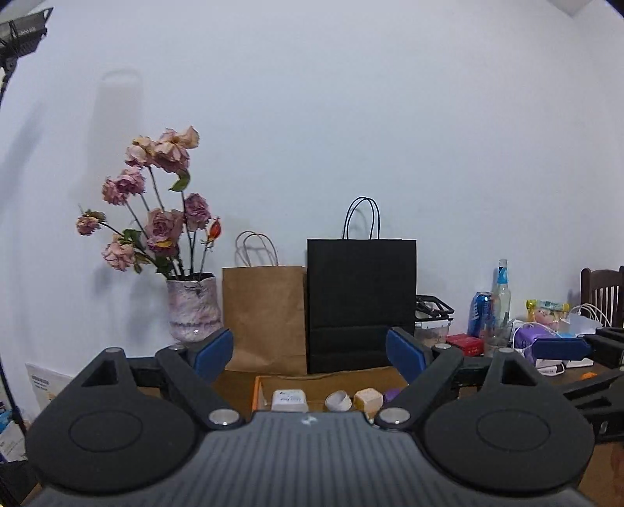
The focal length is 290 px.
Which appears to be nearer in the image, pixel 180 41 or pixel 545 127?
pixel 180 41

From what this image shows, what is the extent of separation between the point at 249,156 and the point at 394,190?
392mm

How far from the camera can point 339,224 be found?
0.742 metres

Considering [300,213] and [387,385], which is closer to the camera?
[387,385]

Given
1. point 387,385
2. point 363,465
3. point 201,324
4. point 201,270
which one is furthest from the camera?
point 201,270

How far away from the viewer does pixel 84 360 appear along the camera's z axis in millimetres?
736

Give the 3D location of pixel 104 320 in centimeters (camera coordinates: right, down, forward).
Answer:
(-64.4, 18.8, 73.1)

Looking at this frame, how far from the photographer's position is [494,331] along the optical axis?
2.272 feet

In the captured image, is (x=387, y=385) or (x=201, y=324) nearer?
(x=387, y=385)

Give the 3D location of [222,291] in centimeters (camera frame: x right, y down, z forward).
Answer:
(-22.3, 7.8, 71.4)

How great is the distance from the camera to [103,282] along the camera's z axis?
0.722m

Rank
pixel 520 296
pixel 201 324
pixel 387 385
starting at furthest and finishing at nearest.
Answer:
pixel 520 296
pixel 201 324
pixel 387 385

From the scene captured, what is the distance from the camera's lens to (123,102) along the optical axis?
0.675 m

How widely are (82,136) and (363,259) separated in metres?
0.961

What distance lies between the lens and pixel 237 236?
0.731 metres

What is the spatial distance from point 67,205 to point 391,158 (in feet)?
3.332

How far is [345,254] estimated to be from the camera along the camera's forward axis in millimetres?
647

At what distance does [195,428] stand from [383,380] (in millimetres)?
571

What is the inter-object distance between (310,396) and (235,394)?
0.164 metres

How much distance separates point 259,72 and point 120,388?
33.67 inches

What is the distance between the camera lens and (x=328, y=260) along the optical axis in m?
0.646

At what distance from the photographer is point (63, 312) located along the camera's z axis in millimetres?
718

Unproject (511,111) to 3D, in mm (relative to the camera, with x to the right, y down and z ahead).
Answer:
(699, -518, 738)
